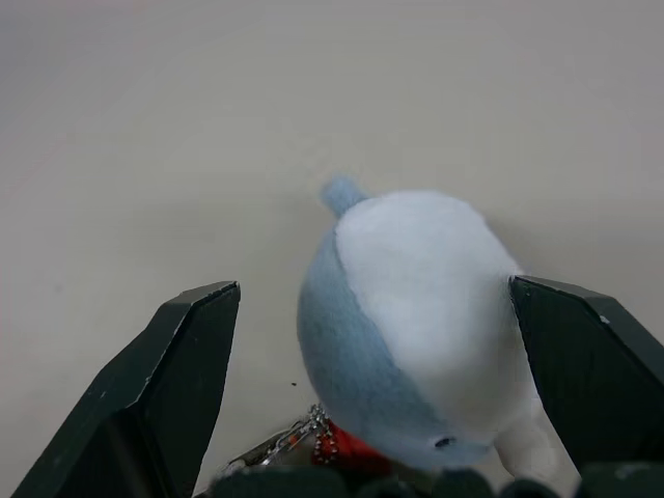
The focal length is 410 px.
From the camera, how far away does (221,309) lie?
0.090 metres

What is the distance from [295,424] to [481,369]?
0.074 metres

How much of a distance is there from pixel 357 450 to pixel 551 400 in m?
0.062

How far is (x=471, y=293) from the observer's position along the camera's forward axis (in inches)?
3.80

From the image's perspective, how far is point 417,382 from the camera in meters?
0.087

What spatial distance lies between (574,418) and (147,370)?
0.077 meters

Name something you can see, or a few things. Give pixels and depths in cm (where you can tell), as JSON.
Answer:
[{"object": "small blue-and-white plush charm", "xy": [415, 323], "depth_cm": 9.1}, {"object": "short chain", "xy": [285, 447]}]

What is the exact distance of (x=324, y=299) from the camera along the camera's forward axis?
98 mm

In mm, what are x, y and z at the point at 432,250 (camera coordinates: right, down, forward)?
(26, 0, 99)

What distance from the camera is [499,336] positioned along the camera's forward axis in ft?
0.311

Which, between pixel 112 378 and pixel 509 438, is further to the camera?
pixel 509 438

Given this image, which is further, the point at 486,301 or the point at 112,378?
the point at 486,301

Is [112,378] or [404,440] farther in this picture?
[404,440]

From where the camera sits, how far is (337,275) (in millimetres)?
97

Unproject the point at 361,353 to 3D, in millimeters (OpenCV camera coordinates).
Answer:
(8, 23, 90)

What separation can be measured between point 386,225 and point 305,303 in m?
0.028

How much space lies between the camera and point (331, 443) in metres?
0.132

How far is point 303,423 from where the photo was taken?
139 mm
